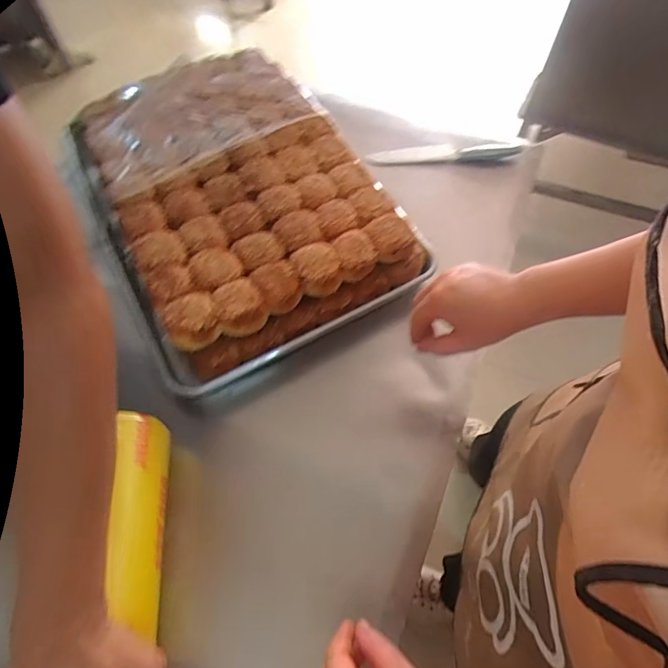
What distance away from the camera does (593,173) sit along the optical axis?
1539 millimetres

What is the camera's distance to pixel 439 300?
0.441 meters

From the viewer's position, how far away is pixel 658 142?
1.102 m

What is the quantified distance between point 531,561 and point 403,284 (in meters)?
0.358

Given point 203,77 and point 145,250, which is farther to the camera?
point 203,77

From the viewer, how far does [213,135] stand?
716 mm

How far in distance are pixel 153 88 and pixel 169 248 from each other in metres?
0.336

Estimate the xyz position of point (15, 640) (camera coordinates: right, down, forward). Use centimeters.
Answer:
(-22.2, 21.4, 31.8)

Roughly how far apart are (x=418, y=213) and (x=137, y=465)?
2.195ft

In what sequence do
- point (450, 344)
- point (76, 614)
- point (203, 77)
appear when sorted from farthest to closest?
point (203, 77)
point (450, 344)
point (76, 614)

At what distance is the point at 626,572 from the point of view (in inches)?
8.01

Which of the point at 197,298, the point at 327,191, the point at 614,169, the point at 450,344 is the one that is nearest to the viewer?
the point at 450,344

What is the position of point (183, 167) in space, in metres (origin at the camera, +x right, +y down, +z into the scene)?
(-0.225, -0.248, 0.680)

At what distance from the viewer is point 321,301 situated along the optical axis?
1.964 ft

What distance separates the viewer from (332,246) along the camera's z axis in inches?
23.04

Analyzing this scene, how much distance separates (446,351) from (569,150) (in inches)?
46.55

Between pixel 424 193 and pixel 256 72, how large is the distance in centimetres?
35.9

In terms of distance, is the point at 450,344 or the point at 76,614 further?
the point at 450,344

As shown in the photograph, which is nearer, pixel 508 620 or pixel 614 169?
pixel 508 620

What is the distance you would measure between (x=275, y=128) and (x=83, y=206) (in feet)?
1.126

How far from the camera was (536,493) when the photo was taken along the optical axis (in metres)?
0.427

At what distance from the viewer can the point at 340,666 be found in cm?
34.0

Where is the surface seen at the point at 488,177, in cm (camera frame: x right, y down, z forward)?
(28.5, -28.9, 84.1)
